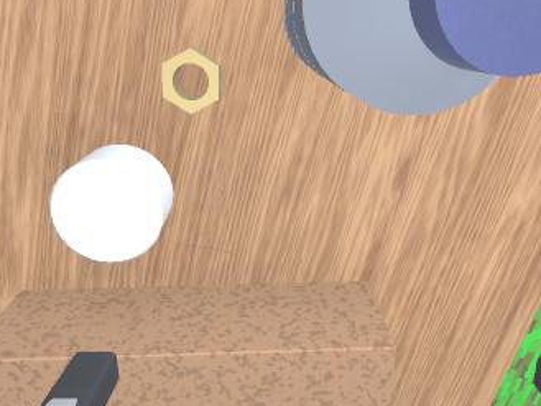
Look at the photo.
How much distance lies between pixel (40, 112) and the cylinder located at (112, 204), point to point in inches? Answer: I'd say 2.5 in.
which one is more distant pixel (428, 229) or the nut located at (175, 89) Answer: Farther: pixel (428, 229)
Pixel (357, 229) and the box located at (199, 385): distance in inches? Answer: Close to 4.5 in.
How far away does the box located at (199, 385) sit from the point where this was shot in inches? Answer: 8.5 in or so.
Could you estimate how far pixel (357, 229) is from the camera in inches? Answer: I'd estimate 10.2 in.
